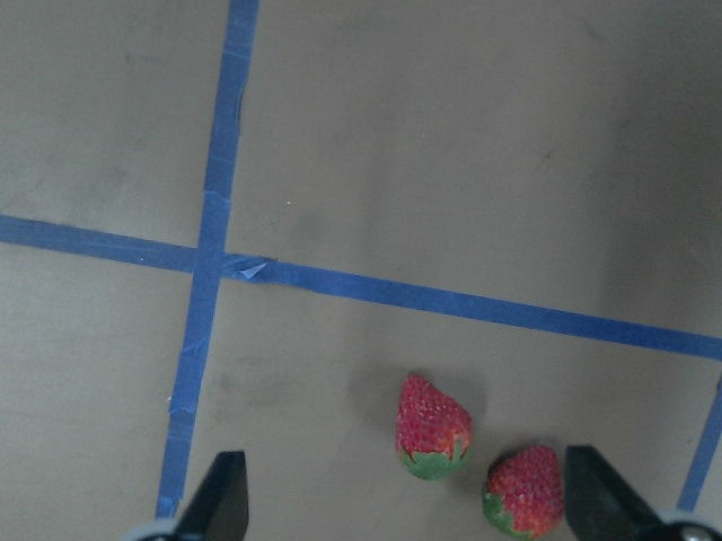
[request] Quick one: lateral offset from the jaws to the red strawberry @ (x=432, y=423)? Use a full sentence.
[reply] For the fingers to line up with the red strawberry @ (x=432, y=423), the hand should shift 1.4 centimeters right.
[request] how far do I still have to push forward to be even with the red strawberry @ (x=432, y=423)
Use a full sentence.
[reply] To be level with the red strawberry @ (x=432, y=423), the gripper must still advance 3.5 centimeters.
